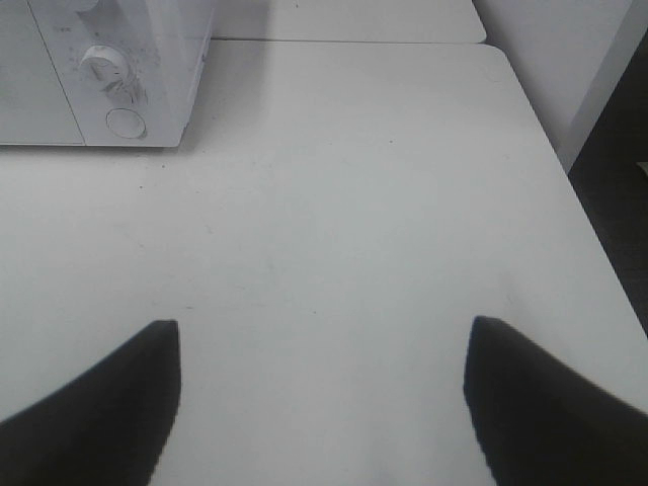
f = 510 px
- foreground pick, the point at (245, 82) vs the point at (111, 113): The point at (111, 113)
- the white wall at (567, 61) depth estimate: 564 millimeters
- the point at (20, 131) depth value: 496 millimeters
